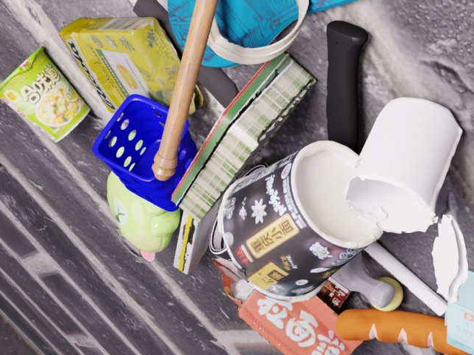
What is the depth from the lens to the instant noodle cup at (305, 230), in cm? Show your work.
Opposite edges: (234, 266), (357, 155)
Actual size parallel to the image plane ≈ 15.6 cm
Size in the image = √((357 - 234)² + (266 - 155)²) = 166 px
Focal length ≈ 680 px
Distance = focal length · actual size / size in the image = 680 · 15.6 / 166 = 63.9 cm
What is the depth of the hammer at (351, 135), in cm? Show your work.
Opposite edges: (333, 21), (373, 308)
Actual size parallel to the image plane ≈ 29.3 cm
Size in the image = √((373 - 333)² + (308 - 21)²) = 290 px
Distance = focal length · actual size / size in the image = 680 · 29.3 / 290 = 68.7 cm
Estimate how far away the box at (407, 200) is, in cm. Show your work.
Opposite edges: (432, 101), (440, 295)
Actual size parallel to the image plane ≈ 16.1 cm
Size in the image = √((440 - 432)² + (295 - 101)²) = 194 px
Distance = focal length · actual size / size in the image = 680 · 16.1 / 194 = 56.4 cm
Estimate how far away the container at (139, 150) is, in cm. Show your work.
Opposite edges: (107, 123), (186, 171)
Actual size parallel to the image plane ≈ 10.6 cm
Size in the image = √((186 - 107)² + (171 - 123)²) = 92 px
Distance = focal length · actual size / size in the image = 680 · 10.6 / 92 = 78.3 cm
